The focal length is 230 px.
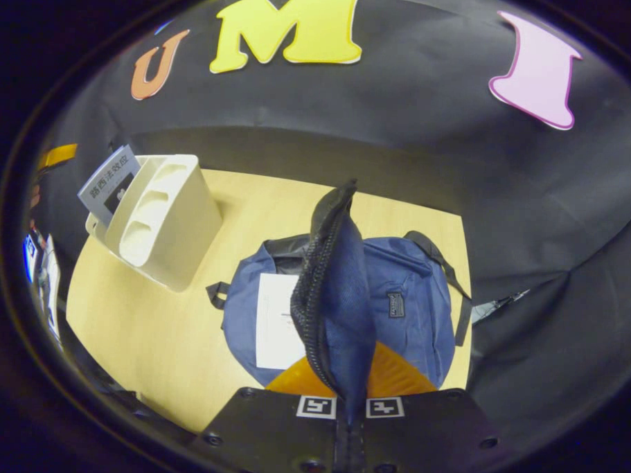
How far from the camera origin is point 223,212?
1.850ft

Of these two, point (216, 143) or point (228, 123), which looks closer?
point (228, 123)

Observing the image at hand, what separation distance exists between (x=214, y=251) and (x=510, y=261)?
844 mm

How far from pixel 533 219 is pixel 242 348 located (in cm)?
73.9

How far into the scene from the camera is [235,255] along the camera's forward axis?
19.14 inches

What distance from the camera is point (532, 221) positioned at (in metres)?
0.390

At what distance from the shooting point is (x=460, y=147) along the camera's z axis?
0.342 metres

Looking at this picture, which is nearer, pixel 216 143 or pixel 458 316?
pixel 458 316

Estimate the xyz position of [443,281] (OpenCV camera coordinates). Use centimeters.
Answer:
(24.3, 9.4, 37.9)

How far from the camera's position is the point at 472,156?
351 mm

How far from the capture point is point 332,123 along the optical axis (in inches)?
15.97

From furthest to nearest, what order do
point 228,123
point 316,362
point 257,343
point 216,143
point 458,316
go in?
point 216,143
point 228,123
point 458,316
point 257,343
point 316,362

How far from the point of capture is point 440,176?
0.438 m

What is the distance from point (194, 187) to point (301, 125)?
25.4 centimetres

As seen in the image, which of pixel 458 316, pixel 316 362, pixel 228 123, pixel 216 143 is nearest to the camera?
pixel 316 362

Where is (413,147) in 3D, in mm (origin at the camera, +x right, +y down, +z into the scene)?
(184, -205, 392)

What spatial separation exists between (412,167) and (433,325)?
0.366 meters

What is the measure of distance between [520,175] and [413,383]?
0.512m

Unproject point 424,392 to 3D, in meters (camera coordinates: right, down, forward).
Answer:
(0.043, 0.073, 0.065)

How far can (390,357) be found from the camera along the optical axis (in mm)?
98

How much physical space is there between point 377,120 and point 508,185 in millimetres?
329

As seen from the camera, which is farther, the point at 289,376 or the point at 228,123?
the point at 228,123

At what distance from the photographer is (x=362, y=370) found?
3.30 inches
